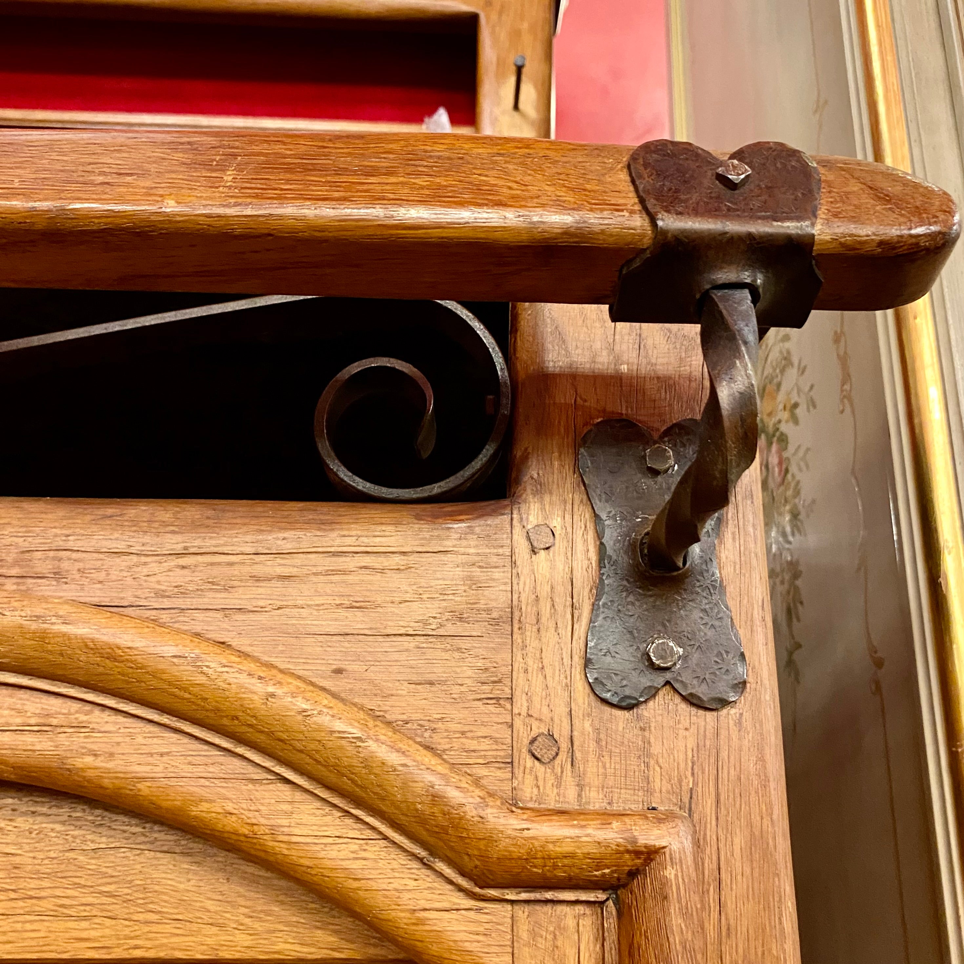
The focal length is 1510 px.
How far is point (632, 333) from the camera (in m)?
0.698
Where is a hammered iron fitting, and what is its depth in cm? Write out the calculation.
Position in the image: (691, 461)
Edges: (641, 700), (741, 149)
Span in the image = sqrt((741 - 641)^2 + (700 - 149)^2) = 560 px
Real span: about 22.5 cm
Distance = focal length * real span / span in the image = 1510 * 22.5 / 560 = 60.7 cm
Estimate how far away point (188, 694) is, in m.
0.627
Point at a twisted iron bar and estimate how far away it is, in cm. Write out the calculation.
Position in the image: (714, 428)
Edges: (678, 571), (747, 287)
Span in the image = sqrt((747 - 678)^2 + (571 - 287)^2) = 292 px
Real span: about 11.2 cm
Distance = focal length * real span / span in the image = 1510 * 11.2 / 292 = 57.9 cm
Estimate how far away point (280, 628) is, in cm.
64.6
